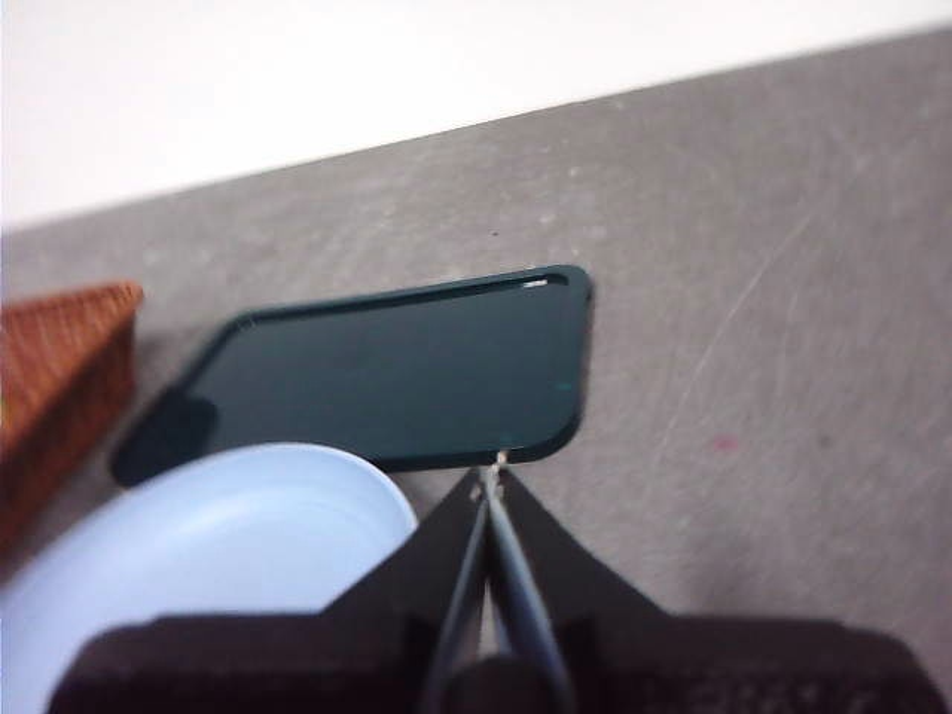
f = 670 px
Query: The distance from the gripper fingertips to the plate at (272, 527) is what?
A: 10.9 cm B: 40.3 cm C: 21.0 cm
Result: C
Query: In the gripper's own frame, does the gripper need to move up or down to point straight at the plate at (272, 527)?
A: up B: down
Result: B
